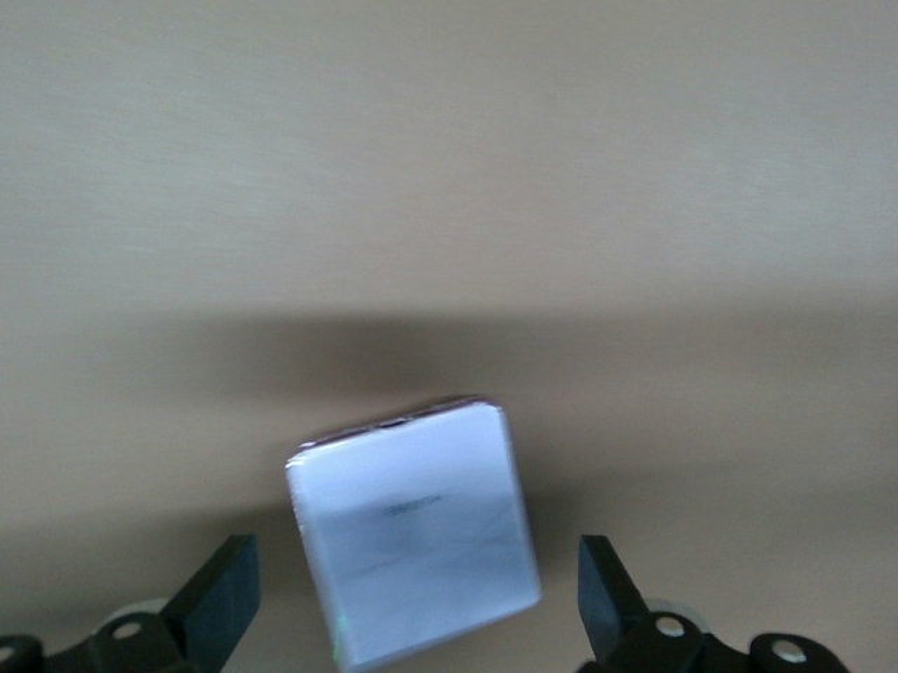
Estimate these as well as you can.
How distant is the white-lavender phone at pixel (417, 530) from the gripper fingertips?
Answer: 0.2 inches
